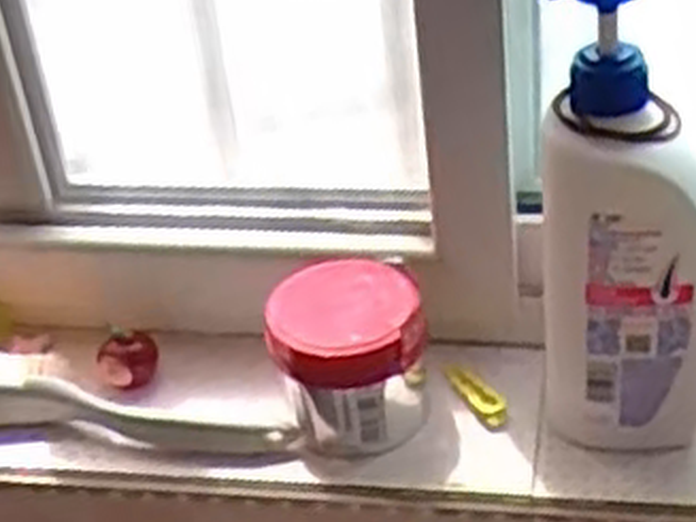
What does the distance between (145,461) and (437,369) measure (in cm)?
16.3

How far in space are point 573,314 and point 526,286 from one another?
0.084 meters

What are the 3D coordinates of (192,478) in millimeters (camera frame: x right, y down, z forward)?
(-80, 112, 674)

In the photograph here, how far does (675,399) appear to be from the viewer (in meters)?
0.636

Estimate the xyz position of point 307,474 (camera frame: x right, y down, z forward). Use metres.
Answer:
(-0.021, 0.110, 0.672)

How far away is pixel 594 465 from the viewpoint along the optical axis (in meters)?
0.662

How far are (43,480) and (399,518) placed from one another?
191mm

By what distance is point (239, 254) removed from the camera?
73.4 cm

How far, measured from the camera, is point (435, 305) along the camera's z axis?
2.325 ft

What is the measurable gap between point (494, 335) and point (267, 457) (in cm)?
14.6

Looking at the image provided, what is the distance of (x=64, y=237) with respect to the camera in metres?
0.743

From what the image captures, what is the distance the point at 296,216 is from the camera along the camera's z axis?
0.719 m

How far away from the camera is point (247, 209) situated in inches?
28.44

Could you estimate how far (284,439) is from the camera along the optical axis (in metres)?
0.678

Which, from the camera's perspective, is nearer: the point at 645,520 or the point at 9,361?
the point at 645,520

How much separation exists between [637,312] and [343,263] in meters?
0.167

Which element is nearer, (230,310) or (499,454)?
(499,454)

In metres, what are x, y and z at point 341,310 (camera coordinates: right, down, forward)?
(-0.003, 0.025, 0.656)

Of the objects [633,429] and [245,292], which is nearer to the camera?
[633,429]

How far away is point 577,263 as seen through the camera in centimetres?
60.7

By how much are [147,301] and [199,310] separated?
0.030 meters
